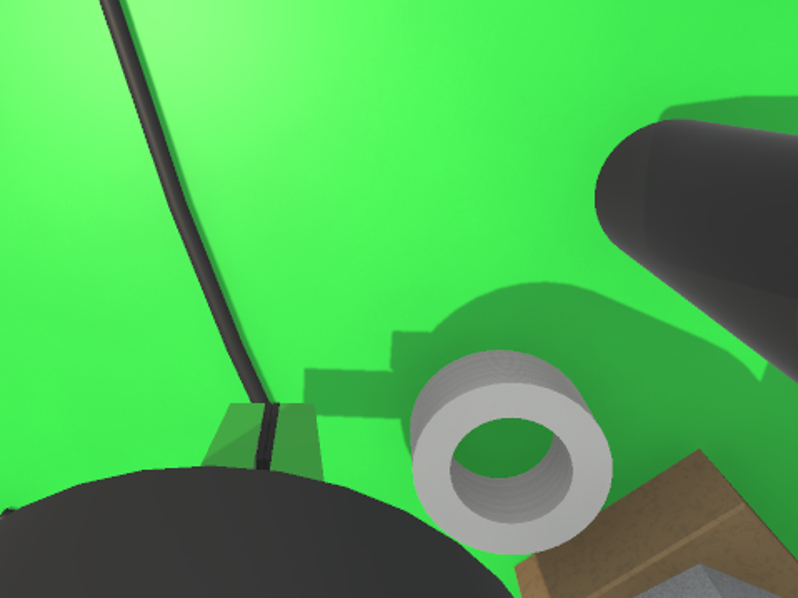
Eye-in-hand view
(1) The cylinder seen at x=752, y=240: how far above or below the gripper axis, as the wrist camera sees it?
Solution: up by 4.0 centimeters
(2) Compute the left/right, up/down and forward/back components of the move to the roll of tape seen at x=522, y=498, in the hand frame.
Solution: right by 6.5 centimeters, down by 5.7 centimeters and forward by 4.6 centimeters
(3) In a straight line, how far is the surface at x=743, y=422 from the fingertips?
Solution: 14.2 centimeters
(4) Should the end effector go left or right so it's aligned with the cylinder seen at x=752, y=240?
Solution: right
